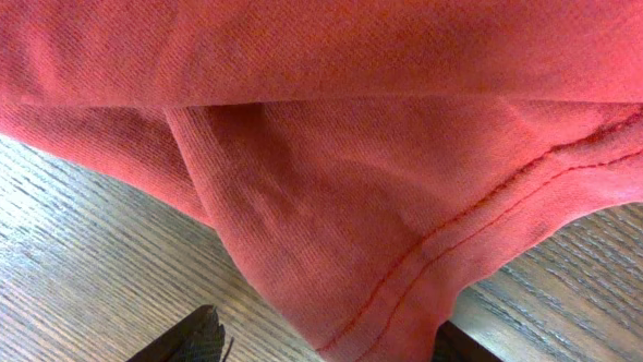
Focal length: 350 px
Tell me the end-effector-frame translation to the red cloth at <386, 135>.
right by 17 millimetres, up by 49 millimetres and forward by 10 millimetres
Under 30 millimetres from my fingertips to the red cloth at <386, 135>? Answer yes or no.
no
